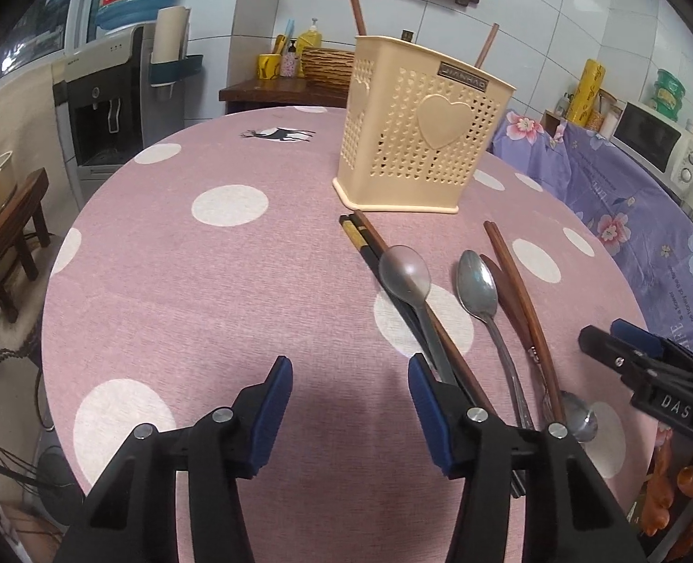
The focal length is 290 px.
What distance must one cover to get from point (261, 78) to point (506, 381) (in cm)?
117.0

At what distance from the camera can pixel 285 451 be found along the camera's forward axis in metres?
0.110

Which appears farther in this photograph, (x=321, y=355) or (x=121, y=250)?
(x=121, y=250)

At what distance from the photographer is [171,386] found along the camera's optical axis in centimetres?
11.8

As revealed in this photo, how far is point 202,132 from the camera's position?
1.160ft

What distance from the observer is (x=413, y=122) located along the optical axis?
0.197 meters

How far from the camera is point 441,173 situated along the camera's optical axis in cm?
24.5

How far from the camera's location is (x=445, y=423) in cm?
7.4

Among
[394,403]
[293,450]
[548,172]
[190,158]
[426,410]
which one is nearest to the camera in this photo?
[426,410]

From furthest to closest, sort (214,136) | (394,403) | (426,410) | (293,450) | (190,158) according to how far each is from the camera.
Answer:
1. (214,136)
2. (190,158)
3. (394,403)
4. (293,450)
5. (426,410)

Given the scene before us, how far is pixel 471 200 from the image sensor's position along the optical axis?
32.8cm

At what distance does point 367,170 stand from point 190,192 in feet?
0.552

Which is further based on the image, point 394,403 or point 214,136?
point 214,136

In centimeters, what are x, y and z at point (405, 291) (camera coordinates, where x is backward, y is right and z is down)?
(-17.3, 3.7, 0.6)

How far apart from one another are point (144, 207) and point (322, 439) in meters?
0.249

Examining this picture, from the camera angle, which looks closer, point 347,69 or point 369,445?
point 369,445

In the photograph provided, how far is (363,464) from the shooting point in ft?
0.367

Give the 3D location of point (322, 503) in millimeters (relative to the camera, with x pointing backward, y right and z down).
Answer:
(-96, -11, 97)

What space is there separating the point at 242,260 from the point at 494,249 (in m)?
0.232

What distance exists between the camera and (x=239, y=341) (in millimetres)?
145

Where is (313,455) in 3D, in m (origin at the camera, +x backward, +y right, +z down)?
(-0.111, -0.016, 0.079)

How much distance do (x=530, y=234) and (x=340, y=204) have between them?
0.247 metres

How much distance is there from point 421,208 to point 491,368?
171 mm
